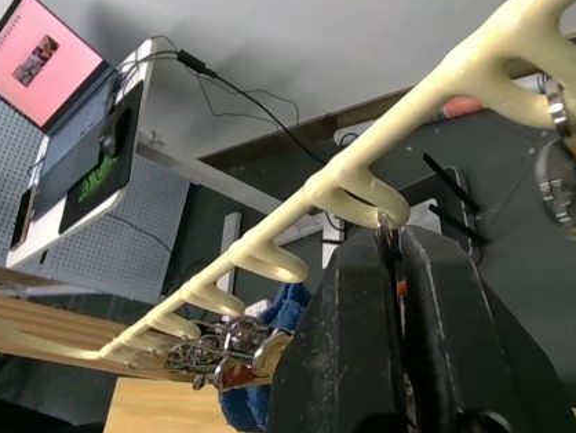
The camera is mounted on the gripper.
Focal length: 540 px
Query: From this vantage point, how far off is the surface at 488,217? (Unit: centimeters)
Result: Roughly 105.1 centimeters from the viewpoint.
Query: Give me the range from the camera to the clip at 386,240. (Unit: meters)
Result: Its depth is about 0.095 meters.
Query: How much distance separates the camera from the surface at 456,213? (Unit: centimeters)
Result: Approximately 107.4 centimeters.
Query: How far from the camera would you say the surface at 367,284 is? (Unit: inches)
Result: 3.0 inches.
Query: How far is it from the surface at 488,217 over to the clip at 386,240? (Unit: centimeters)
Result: About 103.2 centimeters apart.
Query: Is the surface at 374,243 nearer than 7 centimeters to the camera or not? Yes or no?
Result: no
